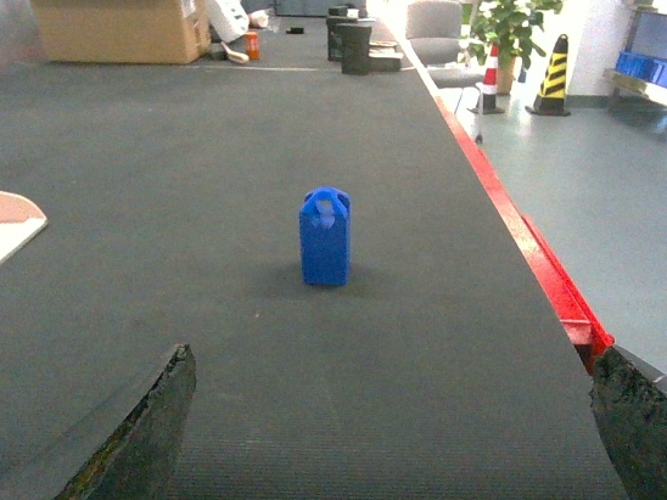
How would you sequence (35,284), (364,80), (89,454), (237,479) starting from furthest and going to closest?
1. (364,80)
2. (35,284)
3. (237,479)
4. (89,454)

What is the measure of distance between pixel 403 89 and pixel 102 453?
1309mm

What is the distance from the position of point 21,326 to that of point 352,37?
3.999 ft

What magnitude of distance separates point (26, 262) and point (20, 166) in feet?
1.106

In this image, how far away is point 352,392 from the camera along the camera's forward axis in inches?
14.80

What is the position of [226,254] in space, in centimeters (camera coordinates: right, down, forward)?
(-12.0, 0.6, 55.4)

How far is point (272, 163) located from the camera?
2.678 ft

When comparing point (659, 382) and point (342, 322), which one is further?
point (342, 322)

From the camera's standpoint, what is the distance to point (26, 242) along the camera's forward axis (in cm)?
58.0

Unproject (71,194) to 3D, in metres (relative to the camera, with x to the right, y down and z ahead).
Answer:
(-0.377, -0.081, 0.706)

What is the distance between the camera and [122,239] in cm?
59.1

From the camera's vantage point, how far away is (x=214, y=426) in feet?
1.152

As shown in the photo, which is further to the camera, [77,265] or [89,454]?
[77,265]

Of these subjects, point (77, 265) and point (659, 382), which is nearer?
point (659, 382)

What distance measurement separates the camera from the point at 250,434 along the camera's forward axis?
13.64 inches

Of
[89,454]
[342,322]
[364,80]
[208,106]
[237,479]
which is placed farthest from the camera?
[364,80]

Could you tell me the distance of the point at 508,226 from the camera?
61.9 centimetres

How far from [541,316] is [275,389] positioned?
10.15 inches

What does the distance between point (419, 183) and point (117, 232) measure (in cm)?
43.1

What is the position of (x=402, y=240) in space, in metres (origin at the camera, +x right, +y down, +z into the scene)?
(0.083, -0.012, 0.586)

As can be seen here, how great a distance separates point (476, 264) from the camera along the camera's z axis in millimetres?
537

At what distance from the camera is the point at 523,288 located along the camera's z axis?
19.41 inches

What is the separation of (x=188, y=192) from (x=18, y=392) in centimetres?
38.4
